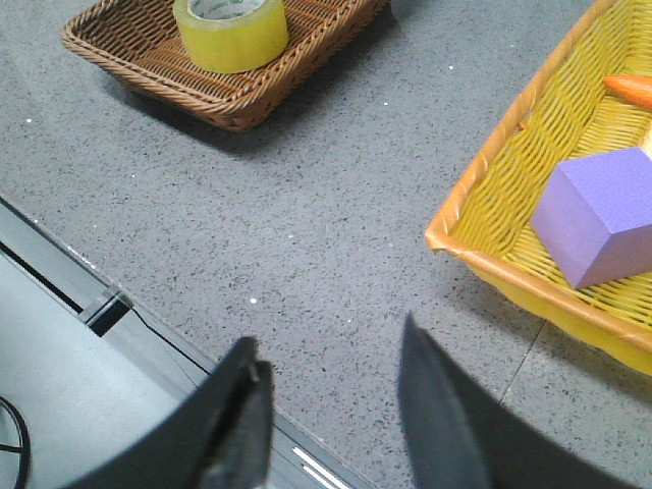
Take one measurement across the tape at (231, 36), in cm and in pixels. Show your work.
Real size ≈ 10.8 cm
Edges: (181, 36), (288, 36)
Apparent size = 288 - 181 = 107 px
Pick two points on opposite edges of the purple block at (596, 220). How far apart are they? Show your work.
Real size ≈ 8.0 cm
Edges: (584, 157), (608, 280)
Apparent size = √((608 - 584)² + (280 - 157)²) = 125 px
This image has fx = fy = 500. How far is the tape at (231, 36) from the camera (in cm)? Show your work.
Depth = focal length · real size / apparent size = 500 · 10.8 / 107 = 50.5 cm
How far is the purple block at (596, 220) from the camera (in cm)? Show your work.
Depth = focal length · real size / apparent size = 500 · 8.0 / 125 = 32.0 cm
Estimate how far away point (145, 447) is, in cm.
6.9
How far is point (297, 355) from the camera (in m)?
0.342
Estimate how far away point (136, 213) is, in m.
0.433
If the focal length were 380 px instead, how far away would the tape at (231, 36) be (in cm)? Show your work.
Depth = focal length · real size / apparent size = 380 · 10.8 / 107 = 38.4 cm
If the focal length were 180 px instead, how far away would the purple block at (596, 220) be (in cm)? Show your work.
Depth = focal length · real size / apparent size = 180 · 8.0 / 125 = 11.5 cm
